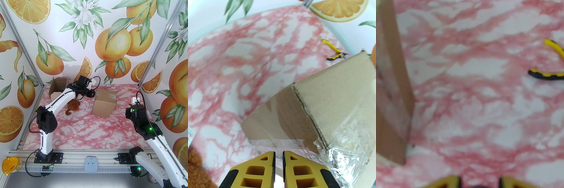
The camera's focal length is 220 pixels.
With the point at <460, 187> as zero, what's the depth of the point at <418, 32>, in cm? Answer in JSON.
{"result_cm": 36.7}

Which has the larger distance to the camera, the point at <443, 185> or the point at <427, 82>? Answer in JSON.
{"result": "point at <427, 82>"}

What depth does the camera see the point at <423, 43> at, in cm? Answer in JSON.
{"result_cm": 43.4}

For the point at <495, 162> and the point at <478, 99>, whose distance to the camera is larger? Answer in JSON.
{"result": "point at <478, 99>"}

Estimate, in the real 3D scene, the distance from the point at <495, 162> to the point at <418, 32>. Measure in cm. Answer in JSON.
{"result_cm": 30.6}

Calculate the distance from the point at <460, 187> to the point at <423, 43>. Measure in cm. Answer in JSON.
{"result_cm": 39.0}

